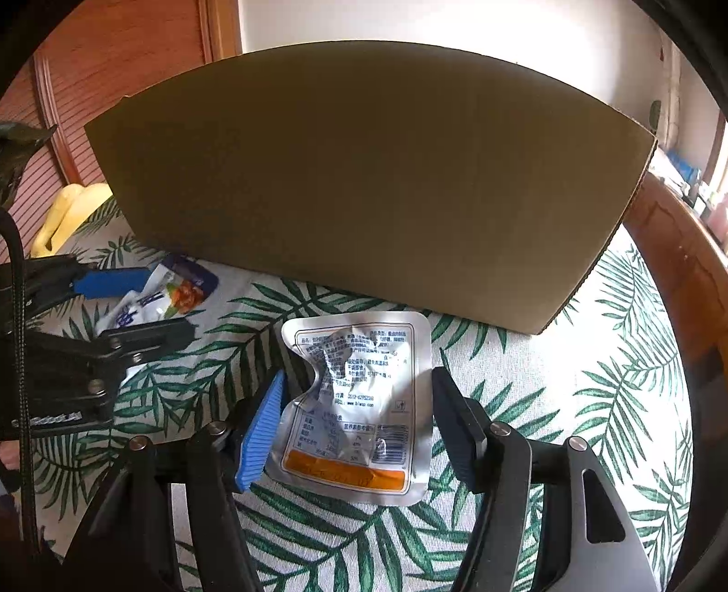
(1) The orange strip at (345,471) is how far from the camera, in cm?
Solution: 9.3 centimeters
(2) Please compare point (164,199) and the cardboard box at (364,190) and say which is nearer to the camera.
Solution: The cardboard box at (364,190)
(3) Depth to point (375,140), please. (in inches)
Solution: 3.2 inches
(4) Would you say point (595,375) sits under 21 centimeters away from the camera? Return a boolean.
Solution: True
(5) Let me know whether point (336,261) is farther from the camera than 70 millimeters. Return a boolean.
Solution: True
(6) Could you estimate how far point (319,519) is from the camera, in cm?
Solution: 8.3 centimeters
